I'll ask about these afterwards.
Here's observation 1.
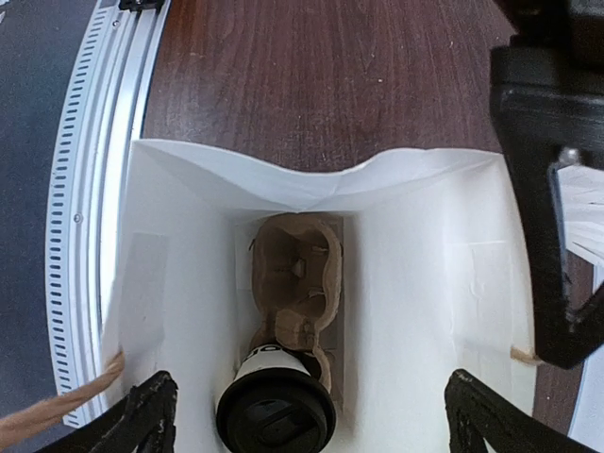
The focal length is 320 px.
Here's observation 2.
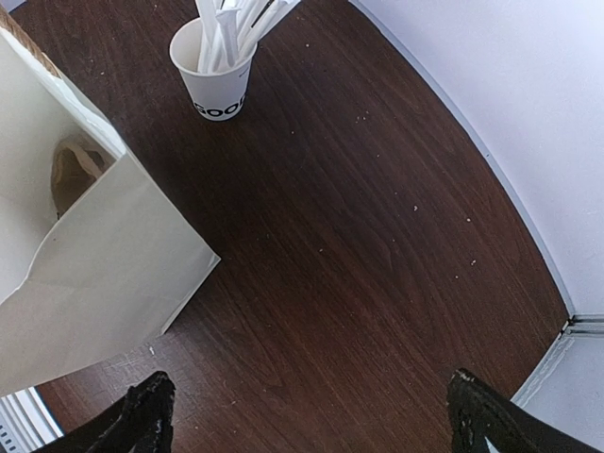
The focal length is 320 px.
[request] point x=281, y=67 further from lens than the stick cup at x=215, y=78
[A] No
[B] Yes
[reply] [B]
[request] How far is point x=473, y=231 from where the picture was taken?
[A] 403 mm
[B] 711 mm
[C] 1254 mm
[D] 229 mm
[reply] [A]
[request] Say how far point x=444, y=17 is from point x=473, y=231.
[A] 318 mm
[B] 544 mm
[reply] [A]
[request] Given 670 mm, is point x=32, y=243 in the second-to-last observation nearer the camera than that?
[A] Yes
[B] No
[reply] [A]
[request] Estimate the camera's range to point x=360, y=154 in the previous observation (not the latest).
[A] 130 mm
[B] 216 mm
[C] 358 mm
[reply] [C]
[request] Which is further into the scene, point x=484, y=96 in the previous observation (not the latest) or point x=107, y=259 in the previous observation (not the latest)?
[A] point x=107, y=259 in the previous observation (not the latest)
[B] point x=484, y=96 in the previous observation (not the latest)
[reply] [B]
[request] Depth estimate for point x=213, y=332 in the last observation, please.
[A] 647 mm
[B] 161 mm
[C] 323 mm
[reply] [C]
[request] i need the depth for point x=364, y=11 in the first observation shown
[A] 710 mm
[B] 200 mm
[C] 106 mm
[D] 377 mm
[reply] [D]
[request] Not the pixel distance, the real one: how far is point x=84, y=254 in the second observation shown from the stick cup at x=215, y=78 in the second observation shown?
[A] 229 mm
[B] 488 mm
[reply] [A]
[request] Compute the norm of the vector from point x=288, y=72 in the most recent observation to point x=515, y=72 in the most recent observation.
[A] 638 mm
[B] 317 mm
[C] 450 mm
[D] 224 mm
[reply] [B]
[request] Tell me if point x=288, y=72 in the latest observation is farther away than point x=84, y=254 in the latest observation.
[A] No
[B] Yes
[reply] [B]
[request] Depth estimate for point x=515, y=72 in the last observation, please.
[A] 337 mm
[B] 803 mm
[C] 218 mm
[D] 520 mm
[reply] [A]
